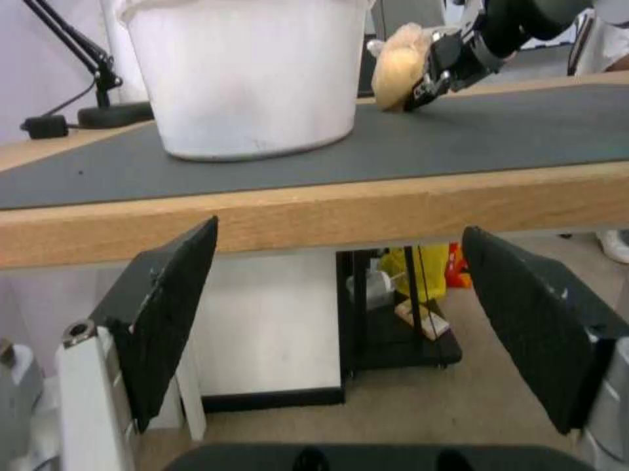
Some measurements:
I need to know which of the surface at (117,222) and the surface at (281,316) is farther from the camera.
surface at (281,316)
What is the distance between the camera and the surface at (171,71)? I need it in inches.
9.1
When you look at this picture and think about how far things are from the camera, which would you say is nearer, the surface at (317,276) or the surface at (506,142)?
surface at (506,142)
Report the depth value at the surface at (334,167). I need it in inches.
9.0
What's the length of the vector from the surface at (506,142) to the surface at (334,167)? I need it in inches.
5.5
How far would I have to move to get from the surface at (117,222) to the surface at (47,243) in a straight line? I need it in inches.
1.9
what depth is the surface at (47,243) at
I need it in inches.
7.6
